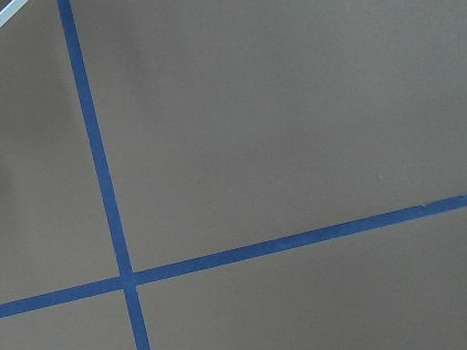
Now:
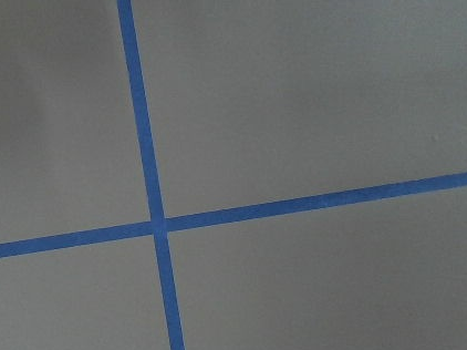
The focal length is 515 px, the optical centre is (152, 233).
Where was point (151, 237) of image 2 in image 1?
[121, 292]
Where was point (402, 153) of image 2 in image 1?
[350, 194]
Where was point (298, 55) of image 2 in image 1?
[244, 113]
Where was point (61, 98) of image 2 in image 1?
[28, 168]
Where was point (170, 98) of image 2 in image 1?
[130, 160]
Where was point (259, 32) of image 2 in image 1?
[207, 94]
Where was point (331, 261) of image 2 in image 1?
[294, 301]
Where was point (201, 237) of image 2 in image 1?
[169, 288]
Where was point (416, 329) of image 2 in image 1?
out of view
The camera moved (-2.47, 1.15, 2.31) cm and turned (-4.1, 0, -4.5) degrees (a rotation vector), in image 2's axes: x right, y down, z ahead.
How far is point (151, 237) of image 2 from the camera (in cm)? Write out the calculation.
In image 1: (121, 292)
Lens distortion: small
With the camera's turn undone = (121, 292) rotated by (4.1, 0, 4.5) degrees = (118, 252)
Disparity in x = 118 - 151 = -33 px
Pixels from centre = 118 - 152 = -34 px
Depth = (focal length * move right - pixels from centre * move ahead) / disparity = (515 * (-2.47) - (-34) * 2.31) / (-33) = (-1272.05 - (-78.54)) / (-33) = -1193.51 / (-33) = 36.2 cm
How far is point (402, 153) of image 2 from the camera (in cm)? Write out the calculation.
In image 1: (350, 194)
Lens distortion: small
With the camera's turn undone = (350, 194) rotated by (4.1, 0, 4.5) degrees = (355, 173)
Disparity in x = 355 - 402 = -47 px
Pixels from centre = 355 - 152 = 203 px
Depth = (focal length * move right - pixels from centre * move ahead) / disparity = (515 * (-2.47) - 203 * 2.31) / (-47) = (-1272.05 - 468.93) / (-47) = -1740.98 / (-47) = 37.0 cm
